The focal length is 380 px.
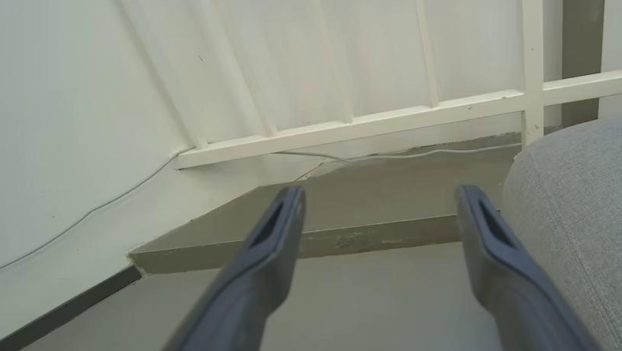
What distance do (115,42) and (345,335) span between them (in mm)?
790

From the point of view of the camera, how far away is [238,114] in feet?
3.504

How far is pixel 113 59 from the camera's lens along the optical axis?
893mm

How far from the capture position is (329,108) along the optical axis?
3.631ft

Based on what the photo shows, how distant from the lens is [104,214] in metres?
0.979

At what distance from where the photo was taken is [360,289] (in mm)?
759

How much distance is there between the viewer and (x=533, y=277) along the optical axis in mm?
71

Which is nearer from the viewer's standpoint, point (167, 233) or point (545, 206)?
point (545, 206)

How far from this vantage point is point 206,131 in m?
1.032

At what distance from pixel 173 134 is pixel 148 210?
0.672ft

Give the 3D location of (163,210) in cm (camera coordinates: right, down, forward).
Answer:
(-37.8, 9.2, 104.8)

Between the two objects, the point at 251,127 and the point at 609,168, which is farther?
the point at 251,127

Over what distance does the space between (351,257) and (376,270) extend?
0.078m

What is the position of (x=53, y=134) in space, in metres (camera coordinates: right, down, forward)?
(-0.549, -0.089, 0.882)

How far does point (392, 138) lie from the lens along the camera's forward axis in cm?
106.6

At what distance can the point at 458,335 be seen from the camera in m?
0.598

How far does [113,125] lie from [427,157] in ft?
2.532

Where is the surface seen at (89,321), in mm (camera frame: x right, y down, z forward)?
(-519, 345, 968)

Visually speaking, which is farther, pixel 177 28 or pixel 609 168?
pixel 177 28

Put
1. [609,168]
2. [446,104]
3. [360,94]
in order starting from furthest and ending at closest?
[360,94], [446,104], [609,168]

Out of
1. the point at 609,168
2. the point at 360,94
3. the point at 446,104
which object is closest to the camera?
the point at 609,168

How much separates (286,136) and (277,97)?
23.0cm

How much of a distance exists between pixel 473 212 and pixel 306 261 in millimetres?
820
